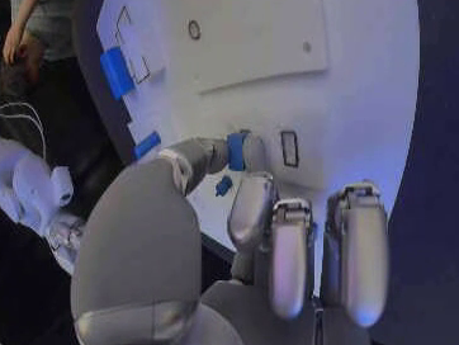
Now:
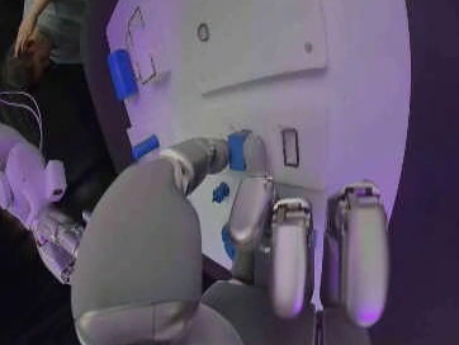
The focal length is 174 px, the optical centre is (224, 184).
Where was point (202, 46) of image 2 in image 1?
[194, 44]
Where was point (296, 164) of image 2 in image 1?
[295, 164]
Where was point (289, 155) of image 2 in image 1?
[289, 155]
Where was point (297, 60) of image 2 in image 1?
[295, 60]
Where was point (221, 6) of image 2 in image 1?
[211, 2]
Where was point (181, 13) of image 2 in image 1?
[170, 10]
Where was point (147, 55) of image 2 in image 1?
[139, 55]
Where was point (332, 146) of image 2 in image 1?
[333, 148]
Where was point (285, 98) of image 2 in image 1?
[284, 98]
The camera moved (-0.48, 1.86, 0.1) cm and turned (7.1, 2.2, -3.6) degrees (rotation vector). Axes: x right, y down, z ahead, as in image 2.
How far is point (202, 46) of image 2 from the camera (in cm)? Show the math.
Match in image 1: (194, 44)
Lens distortion: too large to triangulate
Depth by eye: about 13.1 cm
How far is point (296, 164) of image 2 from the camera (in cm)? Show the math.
Match in image 1: (295, 164)
Lens distortion: small
Without the rotation = (295, 164) rotated by (-7.1, -2.2, 3.6) degrees = (287, 190)
Parallax in y = 190 - 164 = 26 px
Pixels from centre = 190 - 184 = 6 px
Depth = (focal length * move down - pixels from centre * move ahead) / parallax = (174 * 1.86 - 6 * 0.1) / 26 = (323.64 - 0.6) / 26 = 323.04 / 26 = 12.4 cm
